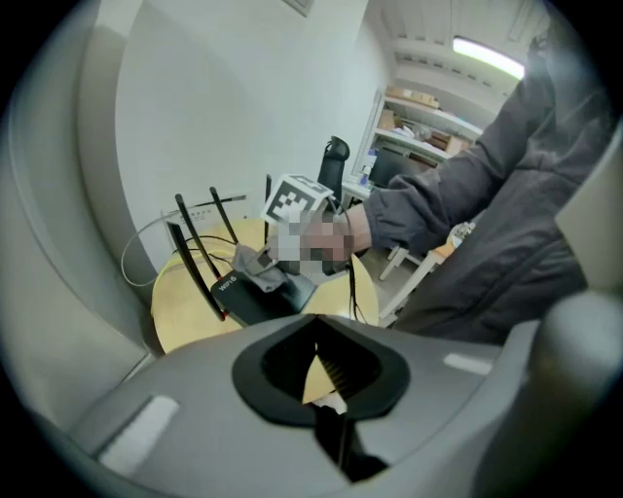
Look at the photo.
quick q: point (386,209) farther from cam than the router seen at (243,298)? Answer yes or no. no
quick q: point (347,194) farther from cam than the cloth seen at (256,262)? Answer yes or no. yes
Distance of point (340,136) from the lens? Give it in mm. 1091
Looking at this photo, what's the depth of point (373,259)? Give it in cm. 181.4
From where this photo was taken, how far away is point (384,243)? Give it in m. 0.198
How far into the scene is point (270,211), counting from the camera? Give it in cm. 18.5
